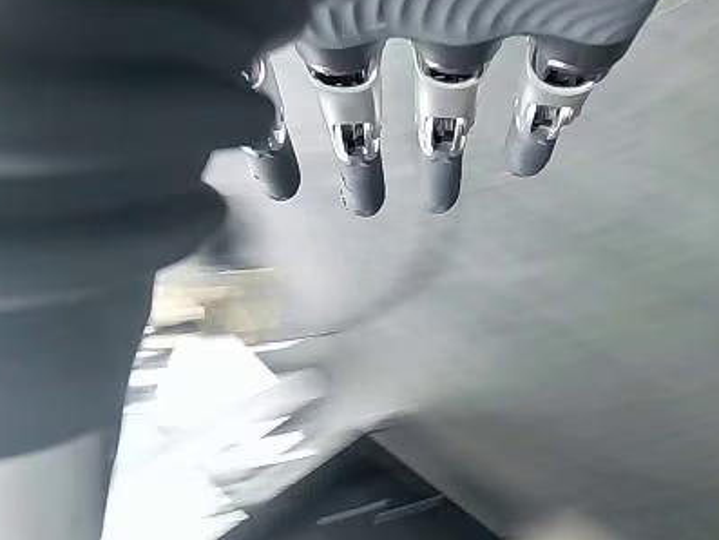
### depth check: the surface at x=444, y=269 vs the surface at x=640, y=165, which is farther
surface at x=444, y=269

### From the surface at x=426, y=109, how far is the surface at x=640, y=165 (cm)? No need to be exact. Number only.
54

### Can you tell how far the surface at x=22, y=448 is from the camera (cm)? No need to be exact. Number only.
6

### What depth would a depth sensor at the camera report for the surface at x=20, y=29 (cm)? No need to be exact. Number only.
5

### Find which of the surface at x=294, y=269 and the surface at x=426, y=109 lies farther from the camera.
surface at x=294, y=269

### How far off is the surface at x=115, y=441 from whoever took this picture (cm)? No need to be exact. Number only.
8

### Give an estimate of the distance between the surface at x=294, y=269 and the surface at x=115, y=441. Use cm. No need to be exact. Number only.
90

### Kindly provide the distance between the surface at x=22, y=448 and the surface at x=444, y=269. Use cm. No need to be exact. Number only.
74

